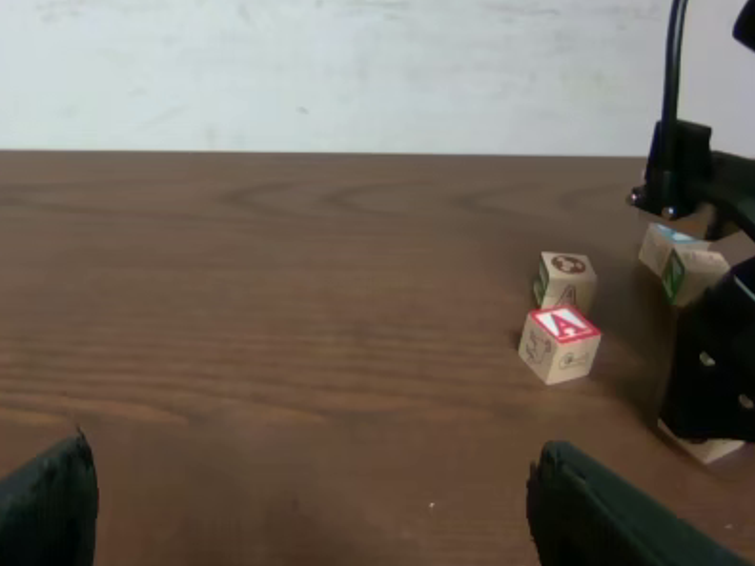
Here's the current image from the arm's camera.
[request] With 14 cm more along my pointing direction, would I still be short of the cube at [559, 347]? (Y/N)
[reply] Y.
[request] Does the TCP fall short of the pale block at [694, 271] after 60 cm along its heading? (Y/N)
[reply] N.
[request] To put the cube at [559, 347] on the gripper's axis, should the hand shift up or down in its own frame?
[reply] Down.
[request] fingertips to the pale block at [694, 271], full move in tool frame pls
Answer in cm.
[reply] Right: 24.2 cm, down: 11.0 cm, forward: 27.7 cm.
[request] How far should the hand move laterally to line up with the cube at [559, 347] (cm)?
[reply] Right: 13.0 cm.
